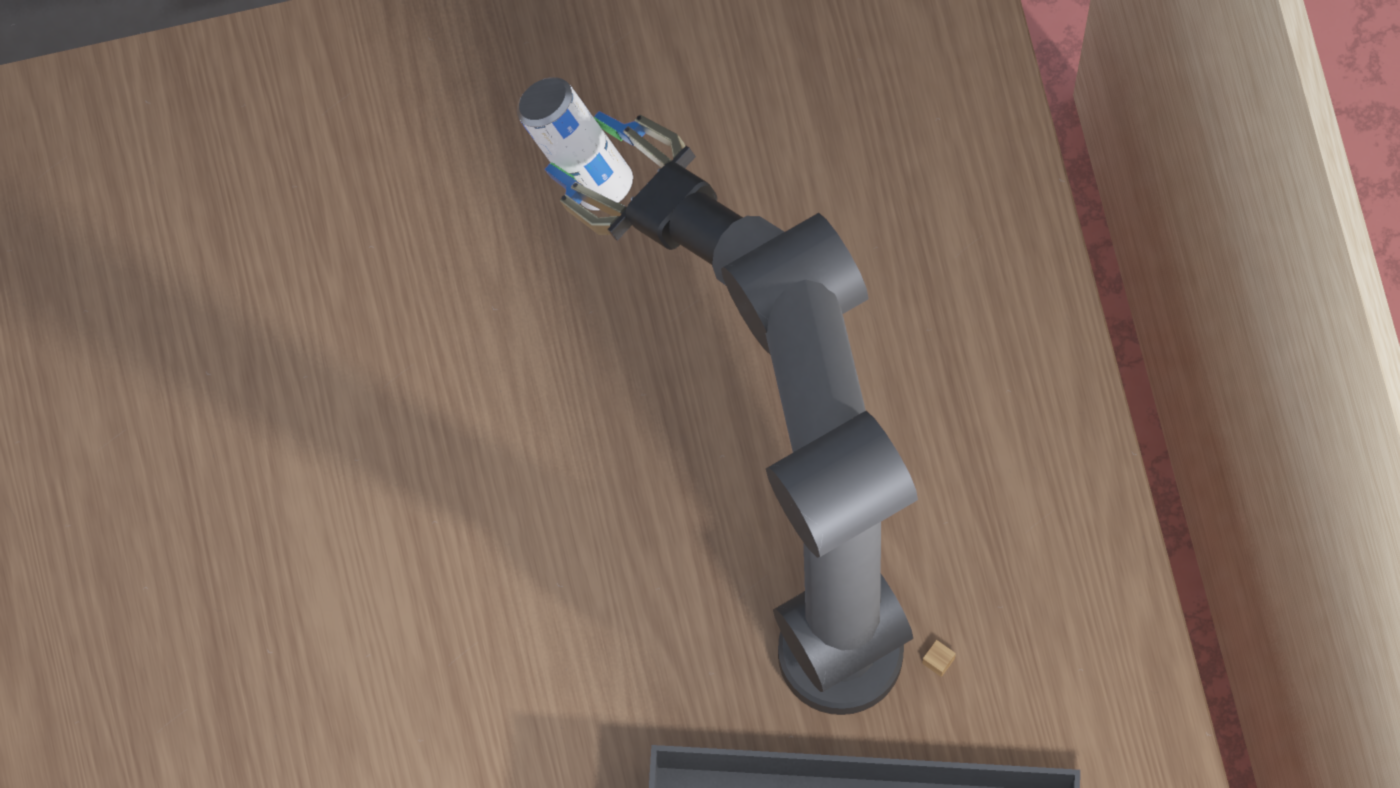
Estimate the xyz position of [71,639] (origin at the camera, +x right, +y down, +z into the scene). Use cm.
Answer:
(-56.7, 22.1, 540.1)

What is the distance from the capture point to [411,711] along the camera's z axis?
17.659 feet

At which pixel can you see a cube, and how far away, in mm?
(939, 658), 5373 mm

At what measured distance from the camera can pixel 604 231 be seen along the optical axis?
516.4 centimetres

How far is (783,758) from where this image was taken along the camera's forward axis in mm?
5296

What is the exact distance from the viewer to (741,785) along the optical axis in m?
5.360

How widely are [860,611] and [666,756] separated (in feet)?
0.924

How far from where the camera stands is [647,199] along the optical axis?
5136mm

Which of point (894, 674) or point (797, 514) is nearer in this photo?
point (797, 514)

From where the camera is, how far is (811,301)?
4974mm

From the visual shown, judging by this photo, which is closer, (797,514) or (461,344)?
(797,514)

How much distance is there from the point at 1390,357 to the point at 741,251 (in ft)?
1.804

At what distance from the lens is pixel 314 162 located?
5.522 metres

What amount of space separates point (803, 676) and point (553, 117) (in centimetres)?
56.8

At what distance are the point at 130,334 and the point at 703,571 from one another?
1.870 ft

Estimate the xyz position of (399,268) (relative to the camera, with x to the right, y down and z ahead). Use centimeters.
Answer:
(-27.6, -11.5, 549.5)

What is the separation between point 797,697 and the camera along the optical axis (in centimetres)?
537.9
